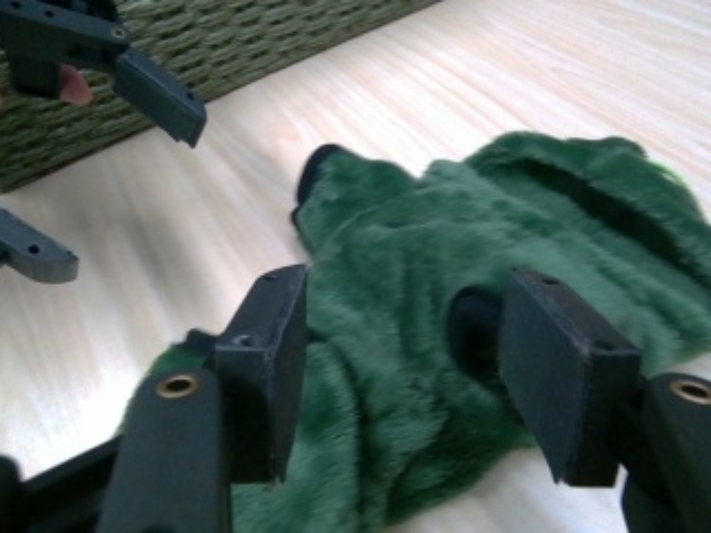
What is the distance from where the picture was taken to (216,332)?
0.734 ft

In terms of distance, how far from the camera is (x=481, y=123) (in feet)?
0.94

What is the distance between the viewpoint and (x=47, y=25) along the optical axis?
178 mm

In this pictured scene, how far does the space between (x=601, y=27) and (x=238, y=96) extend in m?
0.25

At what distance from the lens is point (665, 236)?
18.2 centimetres

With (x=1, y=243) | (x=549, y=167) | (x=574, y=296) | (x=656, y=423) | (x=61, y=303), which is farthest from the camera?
(x=61, y=303)

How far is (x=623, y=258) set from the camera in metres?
0.19

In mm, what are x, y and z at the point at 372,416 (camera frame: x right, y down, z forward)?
(6, 49, 157)

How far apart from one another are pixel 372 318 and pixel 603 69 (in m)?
0.24

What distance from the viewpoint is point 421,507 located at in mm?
166

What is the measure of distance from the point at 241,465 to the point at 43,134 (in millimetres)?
295

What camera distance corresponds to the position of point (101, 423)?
0.669 feet

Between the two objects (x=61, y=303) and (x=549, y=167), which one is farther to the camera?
(x=61, y=303)

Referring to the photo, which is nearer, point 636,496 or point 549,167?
point 636,496

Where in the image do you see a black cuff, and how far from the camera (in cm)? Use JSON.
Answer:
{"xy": [469, 323], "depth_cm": 14.4}

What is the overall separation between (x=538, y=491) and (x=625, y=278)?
3.18 inches

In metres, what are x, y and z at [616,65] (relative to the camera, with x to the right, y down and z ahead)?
(0.166, -0.128, 0.304)

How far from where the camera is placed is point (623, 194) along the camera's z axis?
0.19 meters
